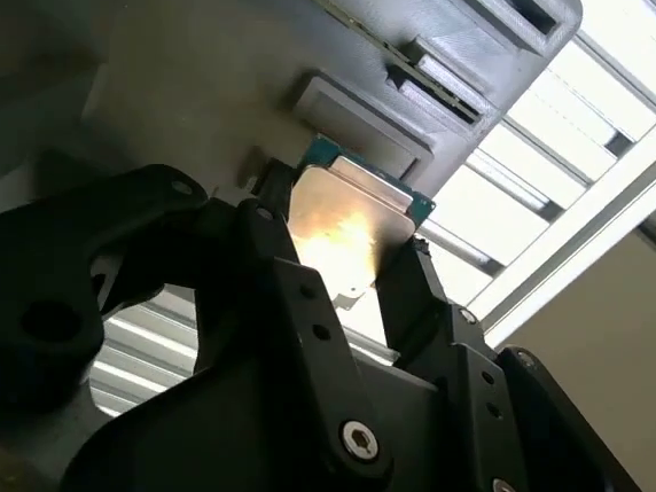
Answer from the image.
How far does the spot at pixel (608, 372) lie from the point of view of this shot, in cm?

About 62.6 cm

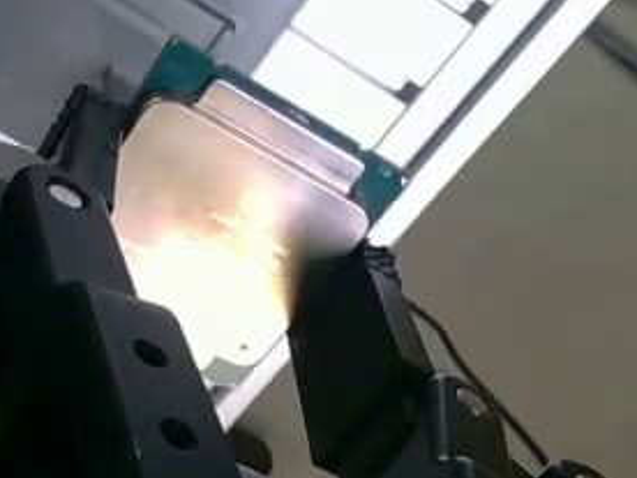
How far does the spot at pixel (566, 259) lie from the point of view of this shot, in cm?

About 142.4 cm

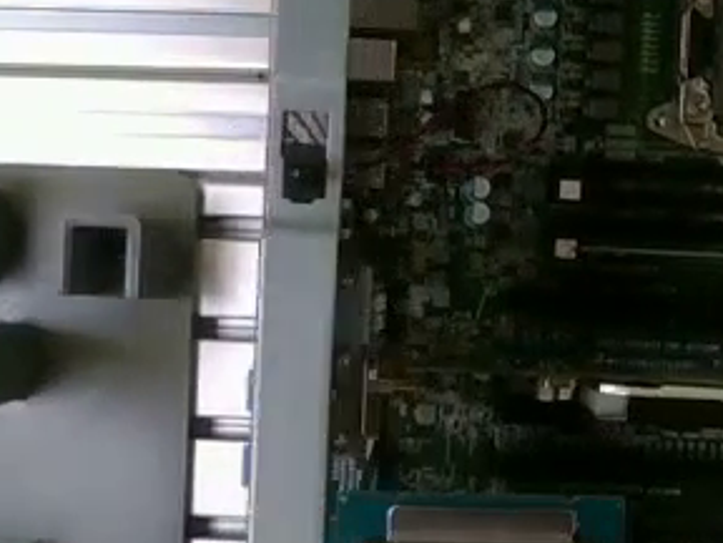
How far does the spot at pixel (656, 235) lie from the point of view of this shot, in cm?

About 35.8 cm

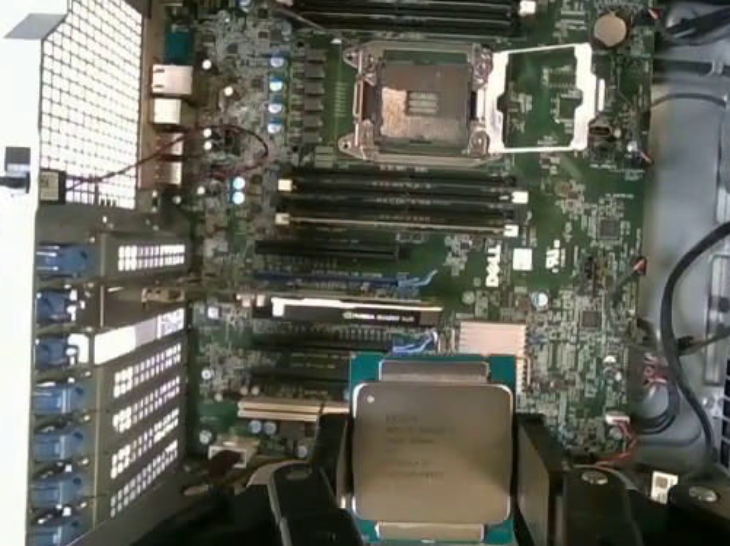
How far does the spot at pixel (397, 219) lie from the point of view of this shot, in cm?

About 36.2 cm

